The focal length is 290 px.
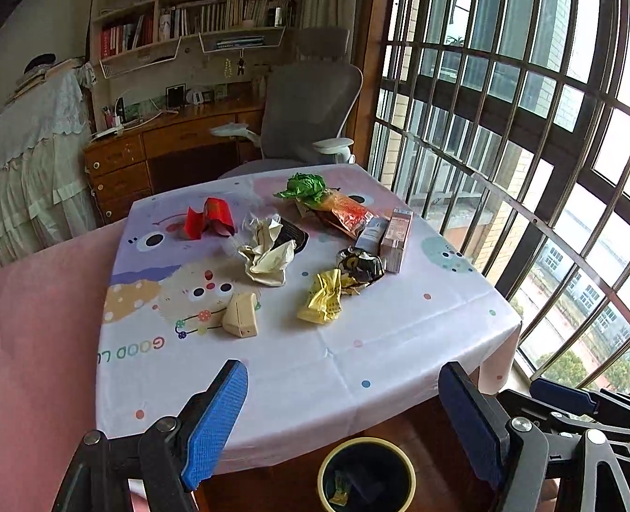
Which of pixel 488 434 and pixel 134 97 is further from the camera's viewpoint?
pixel 134 97

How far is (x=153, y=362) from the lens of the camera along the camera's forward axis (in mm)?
338

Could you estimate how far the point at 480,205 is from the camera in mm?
787

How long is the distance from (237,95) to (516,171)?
1.688 meters

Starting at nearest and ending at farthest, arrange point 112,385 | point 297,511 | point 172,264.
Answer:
point 112,385 < point 172,264 < point 297,511

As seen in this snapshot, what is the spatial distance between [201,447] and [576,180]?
2.562 feet

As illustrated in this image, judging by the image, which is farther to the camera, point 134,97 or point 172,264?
point 134,97

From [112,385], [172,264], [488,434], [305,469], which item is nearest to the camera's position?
[488,434]

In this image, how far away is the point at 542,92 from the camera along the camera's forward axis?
0.474 m

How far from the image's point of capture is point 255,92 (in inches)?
65.30

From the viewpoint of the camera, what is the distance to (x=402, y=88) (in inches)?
40.08

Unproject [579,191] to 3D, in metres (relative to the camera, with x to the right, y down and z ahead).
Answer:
(0.608, -0.177, 0.454)

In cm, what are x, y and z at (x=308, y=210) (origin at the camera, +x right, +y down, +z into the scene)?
(-1.4, -9.5, 60.1)

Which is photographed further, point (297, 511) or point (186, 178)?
point (186, 178)

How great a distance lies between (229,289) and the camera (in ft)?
1.477

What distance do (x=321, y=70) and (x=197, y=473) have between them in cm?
136.9

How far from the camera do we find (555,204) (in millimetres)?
527

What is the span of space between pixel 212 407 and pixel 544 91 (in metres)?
0.858

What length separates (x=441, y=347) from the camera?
1.209 ft

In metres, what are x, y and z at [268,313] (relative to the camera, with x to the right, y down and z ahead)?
(-0.069, 0.082, 0.414)

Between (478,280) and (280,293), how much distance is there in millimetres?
360

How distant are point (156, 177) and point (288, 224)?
4.180ft

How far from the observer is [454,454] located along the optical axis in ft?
2.492
